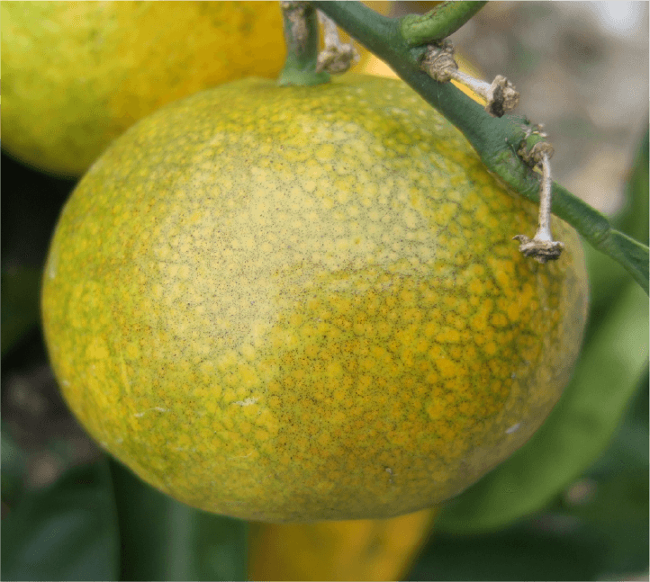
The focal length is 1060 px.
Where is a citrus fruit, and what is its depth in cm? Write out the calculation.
Location: (308, 304)
Opposite edges: (47, 268), (578, 340)
Size in pixels = √((578 - 47)² + (340 - 268)²) = 536 px
Physical size ≈ 5.9 cm
Distance = focal length × physical size / size in pixels = 1060 × 5.9 / 536 = 11.7 cm
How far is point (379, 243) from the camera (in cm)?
11.3
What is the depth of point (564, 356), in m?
0.127
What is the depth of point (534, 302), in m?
0.120
